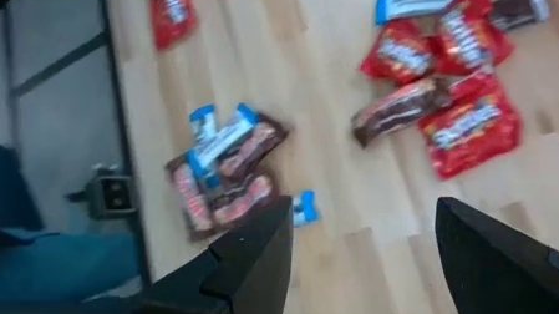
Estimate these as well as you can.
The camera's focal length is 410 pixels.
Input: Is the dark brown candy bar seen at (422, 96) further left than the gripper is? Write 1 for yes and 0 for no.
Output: 0
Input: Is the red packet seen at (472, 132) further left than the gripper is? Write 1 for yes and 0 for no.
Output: 0
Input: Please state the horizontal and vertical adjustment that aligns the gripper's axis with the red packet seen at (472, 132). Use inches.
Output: 4.0 inches right / 1.9 inches down
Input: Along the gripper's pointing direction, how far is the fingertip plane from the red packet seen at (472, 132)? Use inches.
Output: 9.0 inches
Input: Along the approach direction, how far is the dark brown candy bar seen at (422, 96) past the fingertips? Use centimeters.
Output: 25.1 centimeters
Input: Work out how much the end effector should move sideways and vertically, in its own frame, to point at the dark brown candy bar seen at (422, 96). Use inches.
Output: 2.5 inches right / 0.9 inches down
